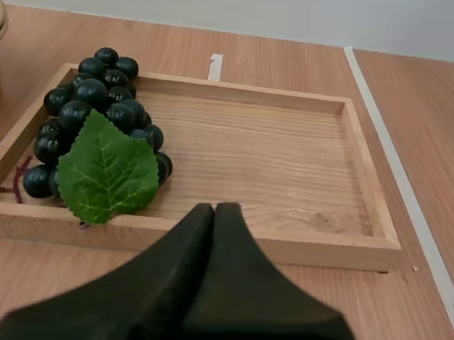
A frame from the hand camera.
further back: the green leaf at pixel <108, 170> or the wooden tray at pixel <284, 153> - The wooden tray.
